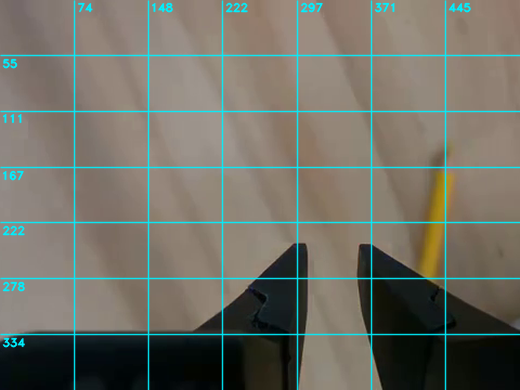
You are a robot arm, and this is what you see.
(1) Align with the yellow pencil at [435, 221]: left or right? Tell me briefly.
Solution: Should be right.
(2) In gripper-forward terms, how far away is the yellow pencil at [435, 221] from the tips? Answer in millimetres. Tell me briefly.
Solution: 58 millimetres along the approach axis.
